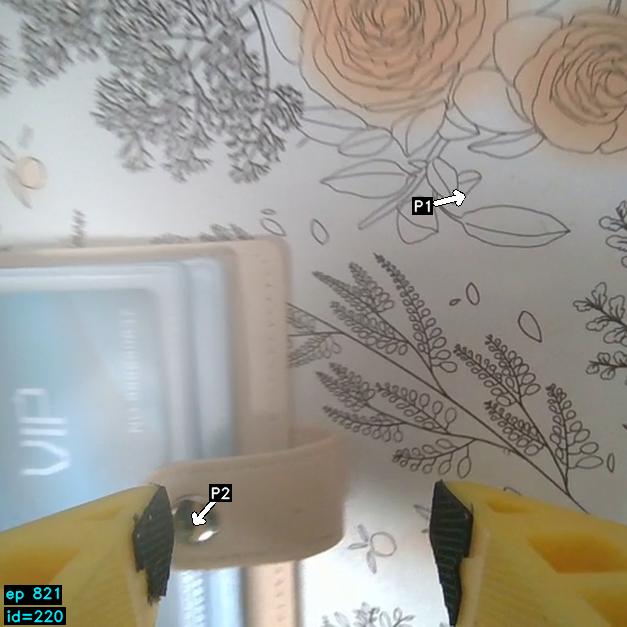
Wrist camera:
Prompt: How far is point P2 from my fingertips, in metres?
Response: 0.022

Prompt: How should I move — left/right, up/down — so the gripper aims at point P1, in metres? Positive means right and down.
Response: 0.033, -0.049

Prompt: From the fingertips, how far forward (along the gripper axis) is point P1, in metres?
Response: 0.035

